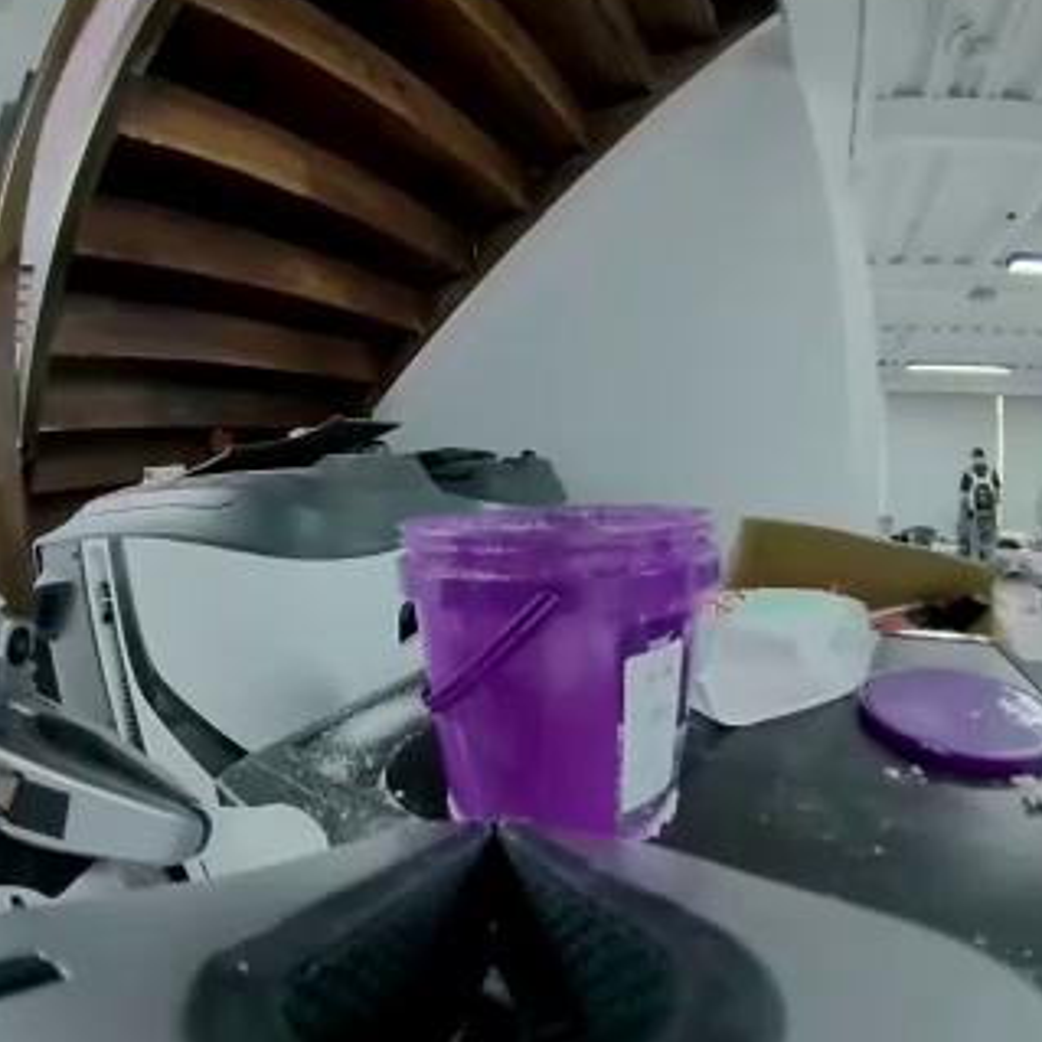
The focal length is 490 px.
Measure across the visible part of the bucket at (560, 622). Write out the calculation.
Real span ≈ 12.1 cm
Opposite edges: (429, 672), (687, 672)
Span in the image = 687 - 429 = 258 px
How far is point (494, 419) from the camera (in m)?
1.70
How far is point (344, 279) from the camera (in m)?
1.36
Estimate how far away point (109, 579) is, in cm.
55.1
